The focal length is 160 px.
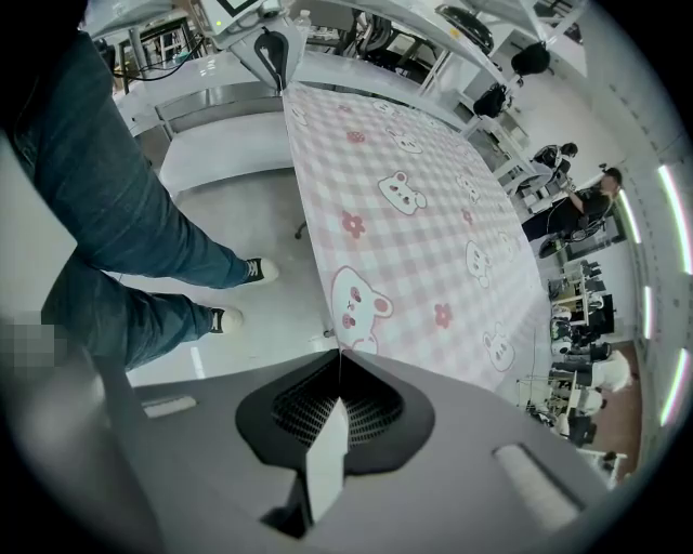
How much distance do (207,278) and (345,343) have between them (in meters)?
0.54

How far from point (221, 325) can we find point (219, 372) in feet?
0.81

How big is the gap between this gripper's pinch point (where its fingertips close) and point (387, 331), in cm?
8.2

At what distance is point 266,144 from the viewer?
2.377 feet

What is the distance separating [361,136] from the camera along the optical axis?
0.25 m

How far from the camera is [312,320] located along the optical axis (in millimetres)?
788

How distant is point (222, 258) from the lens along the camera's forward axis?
1.602ft

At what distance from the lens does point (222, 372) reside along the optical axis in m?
0.60

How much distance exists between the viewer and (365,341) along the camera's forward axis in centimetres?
15.8

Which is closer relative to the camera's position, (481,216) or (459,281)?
(459,281)

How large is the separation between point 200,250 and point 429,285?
1.743 feet

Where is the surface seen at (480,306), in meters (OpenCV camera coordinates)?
(0.223, 0.058, 0.221)

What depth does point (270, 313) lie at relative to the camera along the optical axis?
2.444 feet

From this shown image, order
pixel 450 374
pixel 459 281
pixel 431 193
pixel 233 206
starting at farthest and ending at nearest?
pixel 233 206, pixel 431 193, pixel 459 281, pixel 450 374

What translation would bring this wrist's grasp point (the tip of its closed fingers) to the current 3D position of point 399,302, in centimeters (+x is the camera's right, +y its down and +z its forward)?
(7.0, -1.8, 7.6)

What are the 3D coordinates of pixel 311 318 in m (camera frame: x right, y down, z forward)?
(-0.164, 0.234, 0.790)

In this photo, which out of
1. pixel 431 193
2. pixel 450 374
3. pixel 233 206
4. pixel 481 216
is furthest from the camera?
pixel 233 206

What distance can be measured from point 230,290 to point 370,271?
807 millimetres

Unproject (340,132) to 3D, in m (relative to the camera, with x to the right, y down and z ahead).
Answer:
(-0.006, -0.250, 0.242)

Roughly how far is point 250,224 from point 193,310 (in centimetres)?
54.0

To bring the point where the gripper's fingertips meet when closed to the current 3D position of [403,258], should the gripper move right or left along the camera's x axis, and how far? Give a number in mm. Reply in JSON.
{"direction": "right", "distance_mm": 82}

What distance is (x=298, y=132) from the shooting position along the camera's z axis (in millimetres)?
214

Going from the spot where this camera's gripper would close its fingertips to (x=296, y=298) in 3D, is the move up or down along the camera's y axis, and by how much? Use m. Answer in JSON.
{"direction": "down", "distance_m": 0.080}

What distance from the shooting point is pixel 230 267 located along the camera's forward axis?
0.54 m

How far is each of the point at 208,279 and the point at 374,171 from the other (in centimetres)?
57.7

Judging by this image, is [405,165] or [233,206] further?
[233,206]

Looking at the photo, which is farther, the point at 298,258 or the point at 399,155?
the point at 298,258
